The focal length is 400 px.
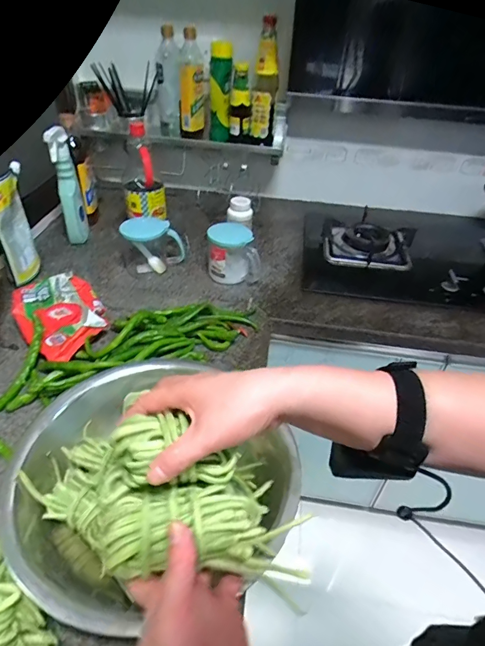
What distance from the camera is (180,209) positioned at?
1.18 metres

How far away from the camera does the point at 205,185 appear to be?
44.51 inches

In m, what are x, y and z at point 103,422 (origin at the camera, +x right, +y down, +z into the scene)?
(-0.217, 0.155, 0.633)

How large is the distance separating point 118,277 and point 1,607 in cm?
63.5

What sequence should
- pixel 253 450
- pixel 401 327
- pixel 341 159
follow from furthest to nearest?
1. pixel 341 159
2. pixel 401 327
3. pixel 253 450

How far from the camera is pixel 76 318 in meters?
0.74

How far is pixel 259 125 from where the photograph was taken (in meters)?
1.01

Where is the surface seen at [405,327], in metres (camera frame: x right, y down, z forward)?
(0.327, 0.009, 0.811)

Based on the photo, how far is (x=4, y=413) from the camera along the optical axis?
598mm

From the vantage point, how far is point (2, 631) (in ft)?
1.12

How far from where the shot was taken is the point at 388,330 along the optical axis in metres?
0.80

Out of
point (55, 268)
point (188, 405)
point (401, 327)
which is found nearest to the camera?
point (188, 405)

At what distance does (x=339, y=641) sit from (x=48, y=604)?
3.210ft

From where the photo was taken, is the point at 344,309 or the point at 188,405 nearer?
the point at 188,405

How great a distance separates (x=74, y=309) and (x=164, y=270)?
218 mm

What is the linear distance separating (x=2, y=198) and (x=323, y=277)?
27.70 inches

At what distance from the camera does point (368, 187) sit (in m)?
1.25

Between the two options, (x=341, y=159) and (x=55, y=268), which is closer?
(x=55, y=268)

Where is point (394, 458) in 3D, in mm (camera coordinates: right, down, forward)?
(117, 105, 313)

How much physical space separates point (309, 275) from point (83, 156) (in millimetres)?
606

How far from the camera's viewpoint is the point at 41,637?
14.46 inches

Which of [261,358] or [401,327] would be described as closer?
[261,358]

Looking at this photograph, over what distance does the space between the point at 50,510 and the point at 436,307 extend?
783mm
